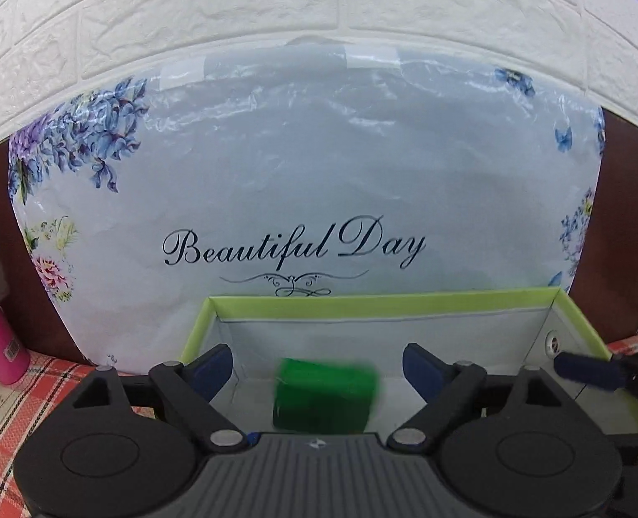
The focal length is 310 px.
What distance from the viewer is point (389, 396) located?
9.10 inches

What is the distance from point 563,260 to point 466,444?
22.3cm

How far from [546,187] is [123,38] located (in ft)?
1.023

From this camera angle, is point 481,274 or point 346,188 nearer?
point 346,188

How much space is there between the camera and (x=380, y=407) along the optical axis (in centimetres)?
22.5

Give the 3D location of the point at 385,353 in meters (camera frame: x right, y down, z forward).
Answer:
(0.051, 0.073, 0.228)

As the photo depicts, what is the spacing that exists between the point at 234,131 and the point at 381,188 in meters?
0.090

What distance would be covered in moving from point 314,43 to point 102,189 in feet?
0.536

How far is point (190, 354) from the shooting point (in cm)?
16.4

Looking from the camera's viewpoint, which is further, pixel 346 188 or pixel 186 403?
pixel 346 188

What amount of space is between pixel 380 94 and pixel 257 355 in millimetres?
202

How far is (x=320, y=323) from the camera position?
213 mm

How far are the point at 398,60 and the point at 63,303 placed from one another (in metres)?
0.329

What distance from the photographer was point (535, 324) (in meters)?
0.213

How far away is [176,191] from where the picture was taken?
6.83 inches

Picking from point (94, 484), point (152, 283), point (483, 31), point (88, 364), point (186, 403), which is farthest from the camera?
point (88, 364)

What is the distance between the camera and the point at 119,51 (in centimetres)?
14.7

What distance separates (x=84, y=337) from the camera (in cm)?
23.8

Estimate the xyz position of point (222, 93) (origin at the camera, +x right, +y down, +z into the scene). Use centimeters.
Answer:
(-5.3, -9.2, 14.8)

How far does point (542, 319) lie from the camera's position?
21.0 centimetres

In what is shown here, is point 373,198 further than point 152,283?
No

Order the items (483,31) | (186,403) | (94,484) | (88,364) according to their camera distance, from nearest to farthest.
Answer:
(94,484) < (186,403) < (483,31) < (88,364)

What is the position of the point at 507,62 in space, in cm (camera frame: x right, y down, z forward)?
(12.9, -13.6, 15.1)
